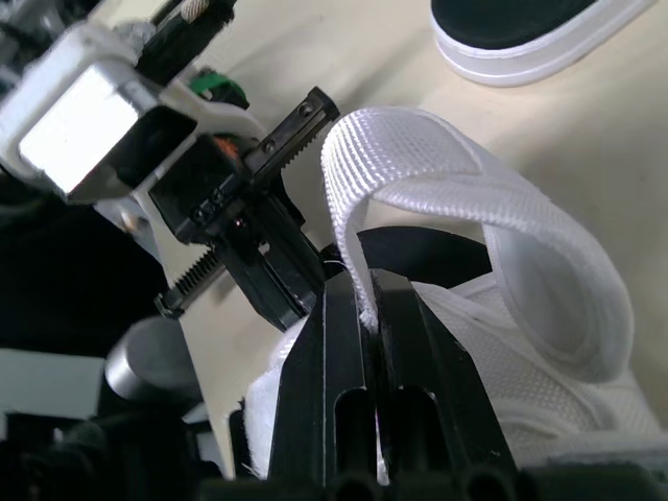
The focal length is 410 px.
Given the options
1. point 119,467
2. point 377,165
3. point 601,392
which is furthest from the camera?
point 119,467

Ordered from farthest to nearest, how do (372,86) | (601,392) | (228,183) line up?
(372,86) > (228,183) > (601,392)

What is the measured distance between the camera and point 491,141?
0.603 feet

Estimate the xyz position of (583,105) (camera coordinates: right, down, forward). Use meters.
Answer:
(0.104, -0.061, 0.168)

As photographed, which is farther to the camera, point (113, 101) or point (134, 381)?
point (134, 381)

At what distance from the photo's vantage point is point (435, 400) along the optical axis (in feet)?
0.197

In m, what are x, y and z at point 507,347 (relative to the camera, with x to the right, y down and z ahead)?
(0.042, 0.023, 0.099)

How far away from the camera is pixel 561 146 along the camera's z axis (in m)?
0.167

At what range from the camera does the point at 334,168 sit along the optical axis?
0.072 meters

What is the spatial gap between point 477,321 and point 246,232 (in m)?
0.091

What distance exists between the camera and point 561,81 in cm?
17.6

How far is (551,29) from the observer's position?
15.7 cm

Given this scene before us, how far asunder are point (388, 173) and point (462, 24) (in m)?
0.150

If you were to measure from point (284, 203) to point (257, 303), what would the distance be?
0.194 feet

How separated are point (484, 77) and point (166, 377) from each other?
1.193ft

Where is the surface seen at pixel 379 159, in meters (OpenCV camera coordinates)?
(0.007, -0.016, 0.068)

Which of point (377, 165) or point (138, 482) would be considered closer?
point (377, 165)

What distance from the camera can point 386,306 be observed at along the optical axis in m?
0.075

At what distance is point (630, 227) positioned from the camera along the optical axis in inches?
5.67

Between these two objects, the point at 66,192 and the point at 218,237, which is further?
the point at 218,237

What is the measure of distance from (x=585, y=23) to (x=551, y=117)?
1.41 inches

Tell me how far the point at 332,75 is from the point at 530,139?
13.0cm

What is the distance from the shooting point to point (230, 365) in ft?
0.700
